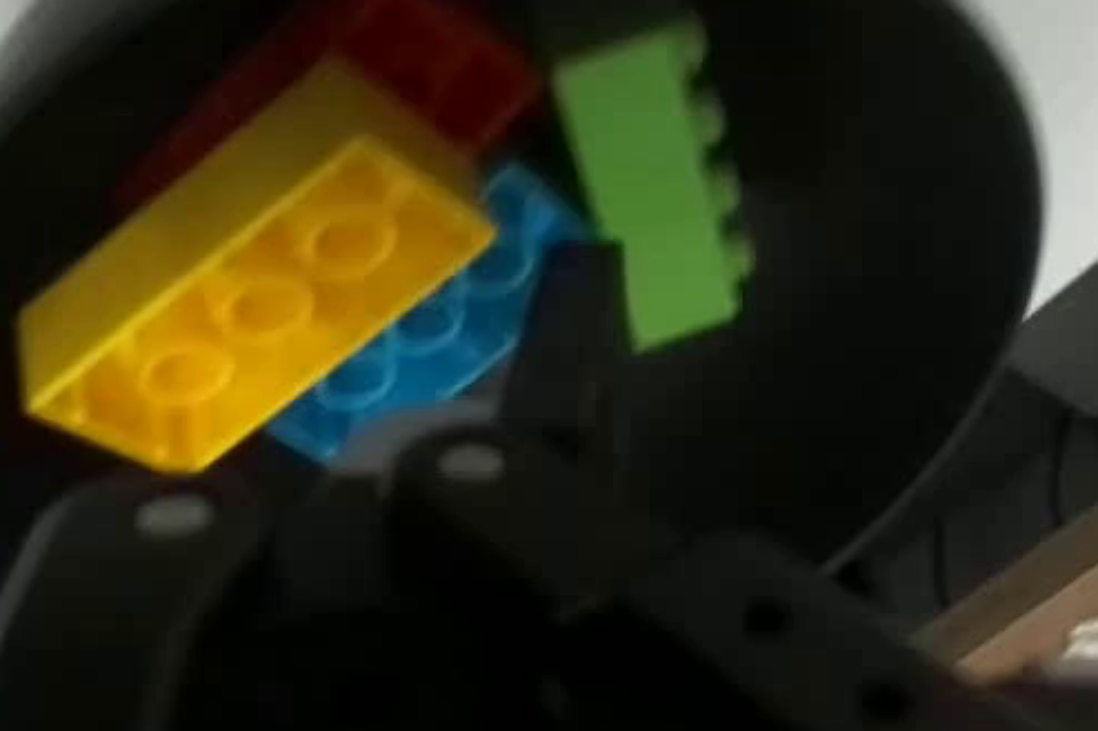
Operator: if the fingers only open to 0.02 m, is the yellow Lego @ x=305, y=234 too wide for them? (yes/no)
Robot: Yes
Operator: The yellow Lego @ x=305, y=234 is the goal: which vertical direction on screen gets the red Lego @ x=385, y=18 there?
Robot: down
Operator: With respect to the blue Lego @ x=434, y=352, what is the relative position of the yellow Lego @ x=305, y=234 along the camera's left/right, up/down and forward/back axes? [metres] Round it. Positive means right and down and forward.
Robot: (-0.01, -0.02, -0.05)
